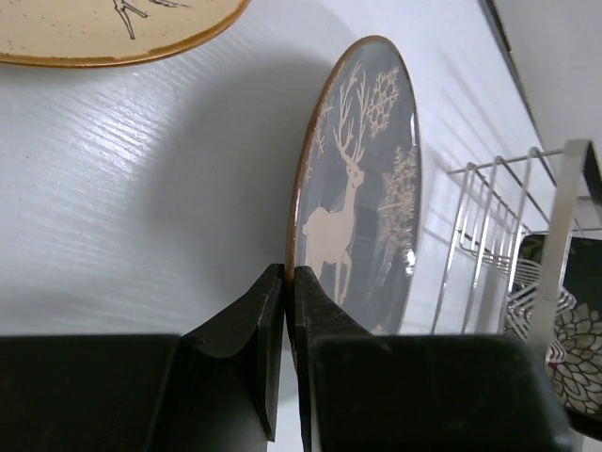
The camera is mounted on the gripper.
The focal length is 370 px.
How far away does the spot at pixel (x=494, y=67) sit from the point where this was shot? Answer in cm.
41.6cm

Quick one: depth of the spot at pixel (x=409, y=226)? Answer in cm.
28.5cm

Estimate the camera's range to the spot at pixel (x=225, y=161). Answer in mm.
181mm

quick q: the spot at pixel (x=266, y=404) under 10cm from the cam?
Yes

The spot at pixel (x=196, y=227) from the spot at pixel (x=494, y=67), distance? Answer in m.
0.406m

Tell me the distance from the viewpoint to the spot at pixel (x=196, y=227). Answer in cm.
17.4cm

